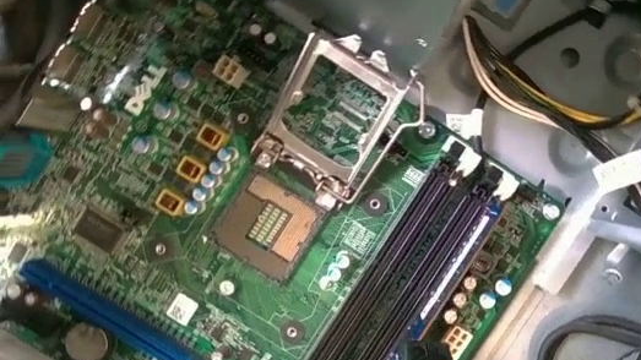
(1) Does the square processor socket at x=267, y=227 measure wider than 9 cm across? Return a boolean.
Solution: false
